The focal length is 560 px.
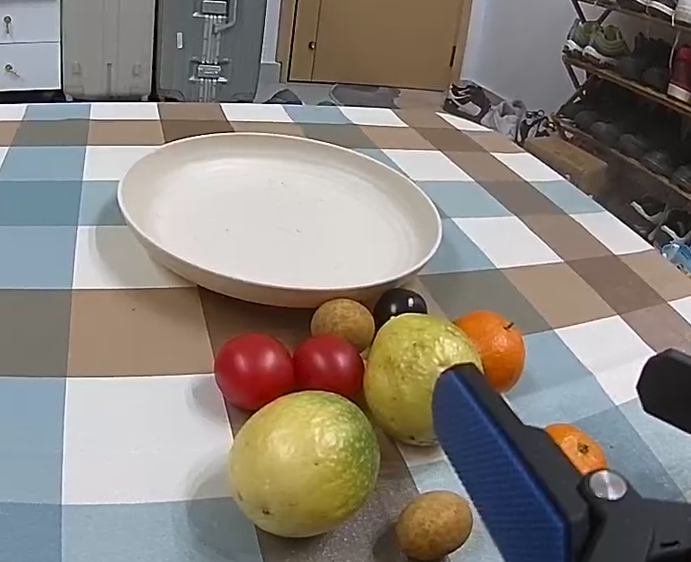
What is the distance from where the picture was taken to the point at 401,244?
0.355 metres

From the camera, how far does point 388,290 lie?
28.3 cm

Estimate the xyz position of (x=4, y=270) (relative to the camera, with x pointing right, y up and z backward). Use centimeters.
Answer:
(-18.1, 0.2, -25.8)

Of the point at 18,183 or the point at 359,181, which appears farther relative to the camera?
the point at 359,181

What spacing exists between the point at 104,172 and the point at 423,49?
2751mm

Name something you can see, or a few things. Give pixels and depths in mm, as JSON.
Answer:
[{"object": "shoe rack", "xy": [659, 43], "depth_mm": 1497}, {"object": "cream plate", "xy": [279, 215], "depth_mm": 364}]

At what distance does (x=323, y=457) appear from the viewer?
0.161 meters

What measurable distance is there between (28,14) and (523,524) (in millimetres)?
1939

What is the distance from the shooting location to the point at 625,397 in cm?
27.7

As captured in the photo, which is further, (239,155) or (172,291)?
(239,155)

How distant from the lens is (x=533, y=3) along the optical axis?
2.412 meters

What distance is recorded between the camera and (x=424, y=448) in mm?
228

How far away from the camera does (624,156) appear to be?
1.600m

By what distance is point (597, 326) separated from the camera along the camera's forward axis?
0.331 m

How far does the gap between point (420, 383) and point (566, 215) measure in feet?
1.077

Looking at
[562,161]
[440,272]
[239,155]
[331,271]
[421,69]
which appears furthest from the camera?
[421,69]

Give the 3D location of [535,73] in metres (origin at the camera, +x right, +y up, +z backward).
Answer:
(0.974, 0.948, -2.477)

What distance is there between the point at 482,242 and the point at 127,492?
29.6 cm
